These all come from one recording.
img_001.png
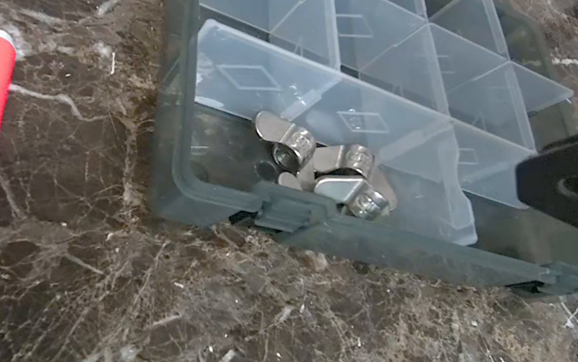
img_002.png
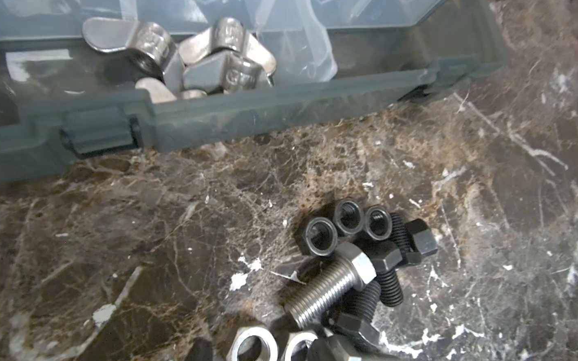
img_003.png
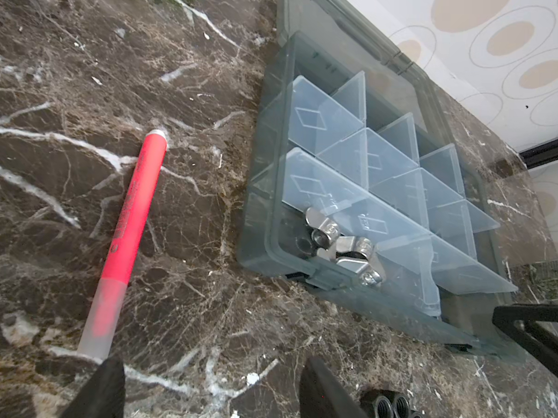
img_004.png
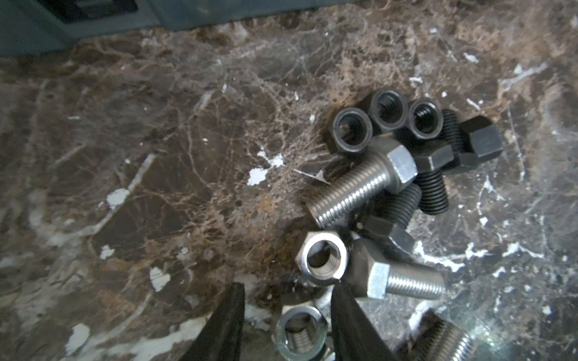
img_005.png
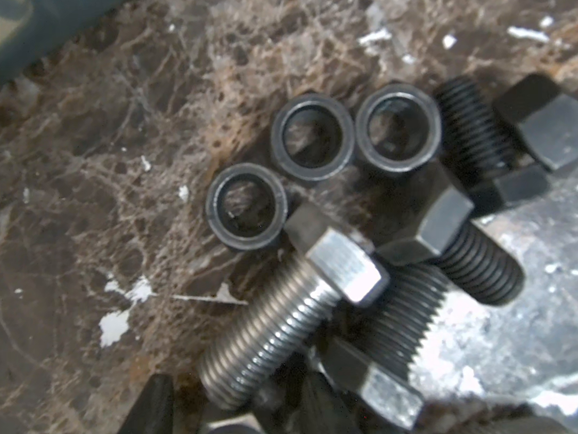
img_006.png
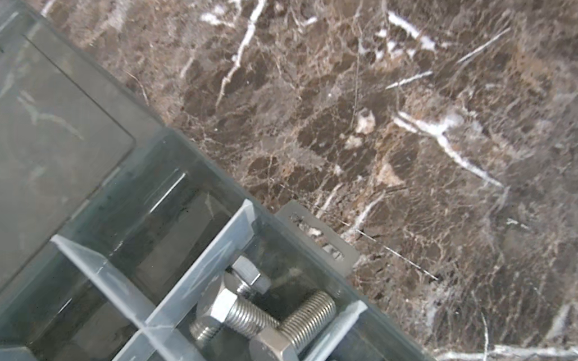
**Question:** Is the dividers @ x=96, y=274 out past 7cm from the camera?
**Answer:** Yes.

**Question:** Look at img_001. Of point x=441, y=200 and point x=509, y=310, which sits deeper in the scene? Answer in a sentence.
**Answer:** Point x=509, y=310 is the farther one.

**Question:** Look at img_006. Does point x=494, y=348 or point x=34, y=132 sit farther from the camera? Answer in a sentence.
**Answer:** Point x=34, y=132 is further.

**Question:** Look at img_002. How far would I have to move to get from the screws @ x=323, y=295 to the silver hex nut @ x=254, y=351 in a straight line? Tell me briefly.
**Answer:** 4cm or so.

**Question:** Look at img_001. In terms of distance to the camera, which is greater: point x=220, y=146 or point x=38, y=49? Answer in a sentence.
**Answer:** It would be point x=220, y=146.

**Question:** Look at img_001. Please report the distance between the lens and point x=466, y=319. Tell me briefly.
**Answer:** Close to 32cm.

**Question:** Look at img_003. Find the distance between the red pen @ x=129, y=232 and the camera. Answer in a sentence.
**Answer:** It's 16cm away.

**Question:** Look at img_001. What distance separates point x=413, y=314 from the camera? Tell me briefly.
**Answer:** 29cm or so.

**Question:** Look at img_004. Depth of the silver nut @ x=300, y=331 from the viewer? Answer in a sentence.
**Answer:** The camera is 10cm from the silver nut @ x=300, y=331.

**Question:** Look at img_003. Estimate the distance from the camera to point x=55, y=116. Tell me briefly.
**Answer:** 17cm, roughly.

